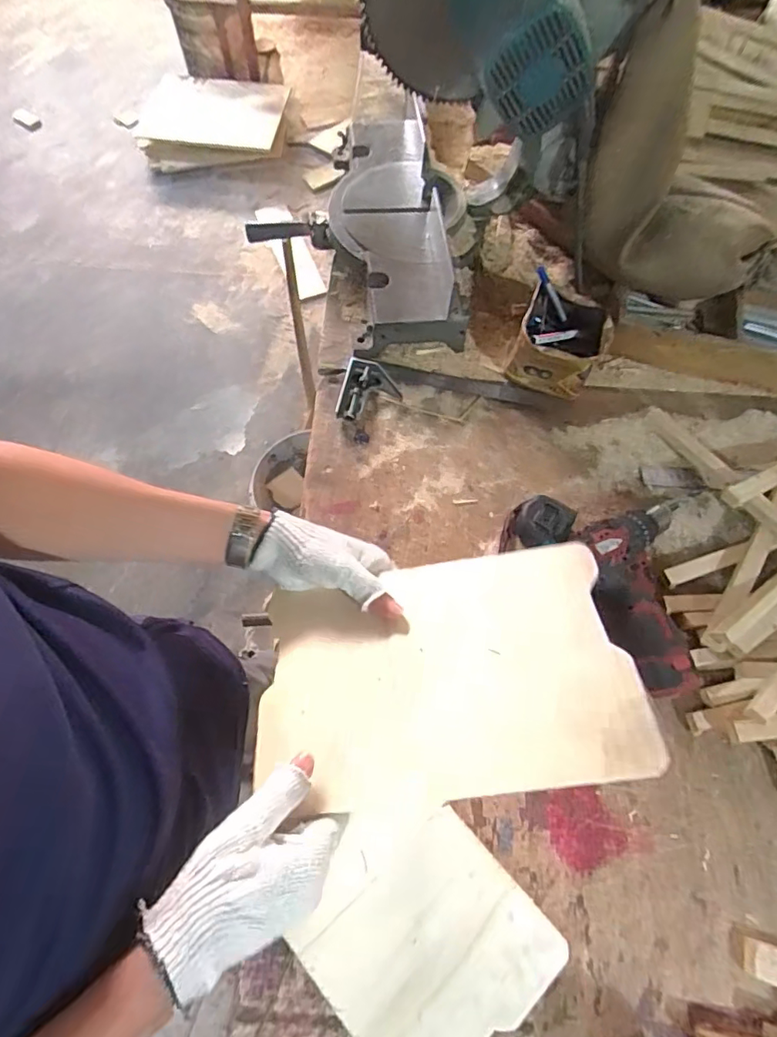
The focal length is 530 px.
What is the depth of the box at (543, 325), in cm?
72.3
